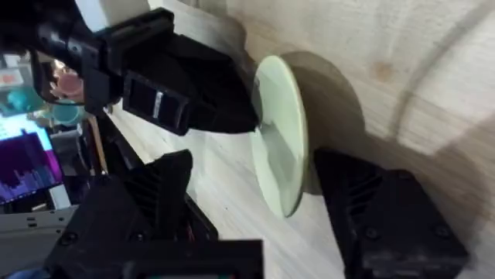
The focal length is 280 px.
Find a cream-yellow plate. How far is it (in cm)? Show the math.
Position in the image: (279, 138)
Opposite edges: (271, 57), (287, 216)
Span in pixels = sqrt((287 - 271)^2 + (216 - 57)^2) = 160 px
Physical span: about 10.4 cm
Distance from the camera = focal length * physical span / span in pixels = 280 * 10.4 / 160 = 18.2 cm
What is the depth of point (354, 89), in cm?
17.4
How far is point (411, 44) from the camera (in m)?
0.14
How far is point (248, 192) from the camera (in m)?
0.31
